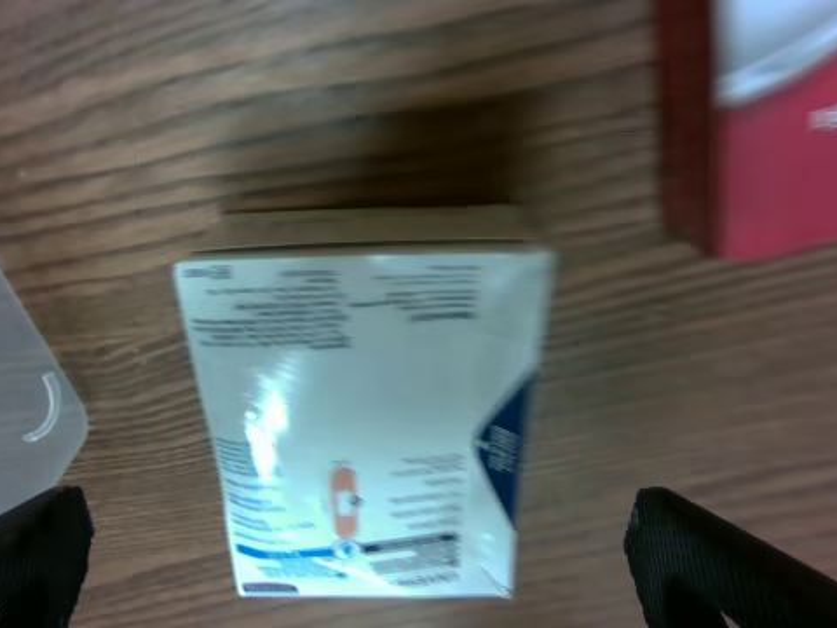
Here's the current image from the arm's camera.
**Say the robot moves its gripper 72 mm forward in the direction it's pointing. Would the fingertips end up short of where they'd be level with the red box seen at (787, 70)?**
no

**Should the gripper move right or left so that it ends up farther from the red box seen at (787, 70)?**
left

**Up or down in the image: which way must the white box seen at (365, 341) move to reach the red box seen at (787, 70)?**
up

